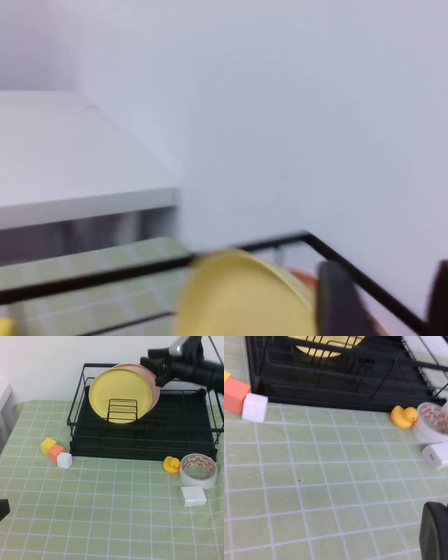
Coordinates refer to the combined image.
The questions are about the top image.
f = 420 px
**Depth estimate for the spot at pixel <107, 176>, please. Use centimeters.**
About 63.4 centimeters from the camera.

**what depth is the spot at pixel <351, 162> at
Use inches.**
Approximately 12.6 inches.

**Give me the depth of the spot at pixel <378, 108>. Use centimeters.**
Roughly 29.5 centimeters from the viewpoint.

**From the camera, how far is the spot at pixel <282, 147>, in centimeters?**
Approximately 39.8 centimeters.

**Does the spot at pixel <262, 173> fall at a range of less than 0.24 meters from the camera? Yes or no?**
no

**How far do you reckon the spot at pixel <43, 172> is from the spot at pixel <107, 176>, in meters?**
It's about 0.090 meters.

